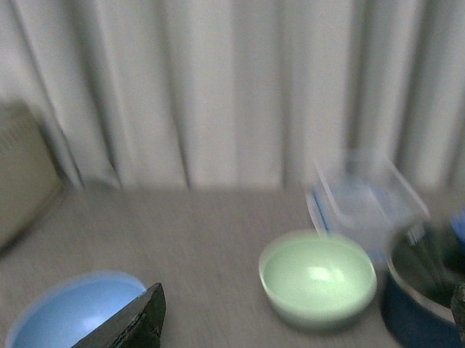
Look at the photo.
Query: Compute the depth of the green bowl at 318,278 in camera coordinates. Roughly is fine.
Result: 448 millimeters
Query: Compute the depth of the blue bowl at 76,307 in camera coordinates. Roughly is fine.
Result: 407 millimeters
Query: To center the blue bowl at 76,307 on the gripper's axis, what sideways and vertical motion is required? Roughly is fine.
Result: left 242 millimeters and down 230 millimeters
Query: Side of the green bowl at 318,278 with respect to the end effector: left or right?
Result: right
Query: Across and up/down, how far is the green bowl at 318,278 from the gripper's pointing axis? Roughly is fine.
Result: right 49 millimeters and down 227 millimeters
